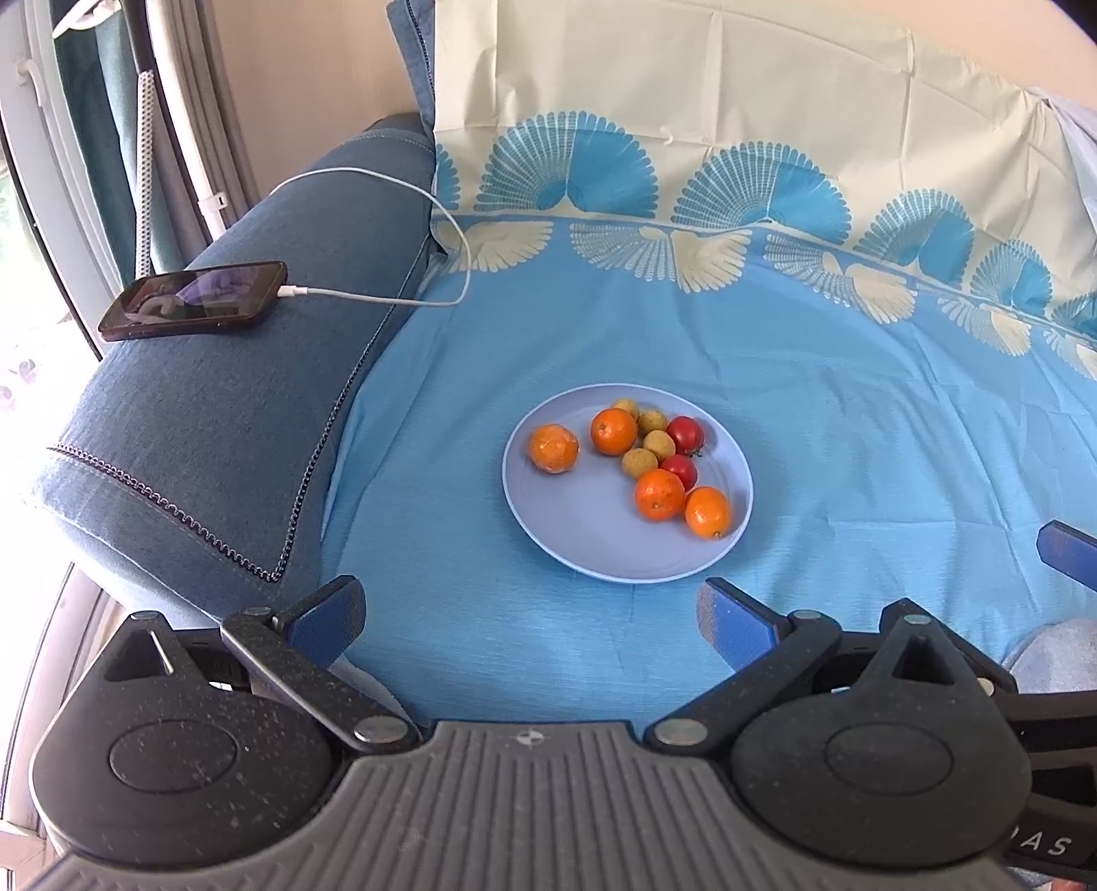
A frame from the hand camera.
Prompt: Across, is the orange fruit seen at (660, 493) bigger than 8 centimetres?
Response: No.

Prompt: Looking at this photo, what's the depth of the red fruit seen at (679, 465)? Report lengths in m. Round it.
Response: 0.38 metres.

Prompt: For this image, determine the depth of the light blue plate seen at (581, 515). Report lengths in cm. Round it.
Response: 38 centimetres.

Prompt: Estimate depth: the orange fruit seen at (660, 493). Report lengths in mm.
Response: 358 millimetres.

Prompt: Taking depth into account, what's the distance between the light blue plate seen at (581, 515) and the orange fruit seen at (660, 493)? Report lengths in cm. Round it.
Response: 6 centimetres.

